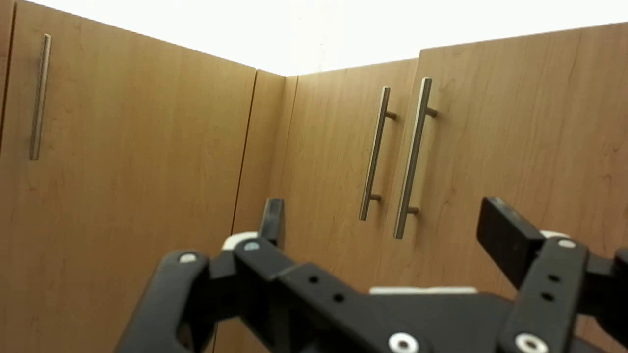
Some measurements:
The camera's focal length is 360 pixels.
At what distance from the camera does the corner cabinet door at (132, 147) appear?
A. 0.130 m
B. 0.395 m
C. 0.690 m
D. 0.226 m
C.
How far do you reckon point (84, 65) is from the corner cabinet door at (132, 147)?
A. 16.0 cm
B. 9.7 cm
A.
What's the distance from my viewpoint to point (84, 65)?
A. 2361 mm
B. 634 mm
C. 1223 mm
B.
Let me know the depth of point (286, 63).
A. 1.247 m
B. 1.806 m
A.
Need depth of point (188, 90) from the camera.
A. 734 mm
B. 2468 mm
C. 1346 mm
A.
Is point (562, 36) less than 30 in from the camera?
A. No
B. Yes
B.
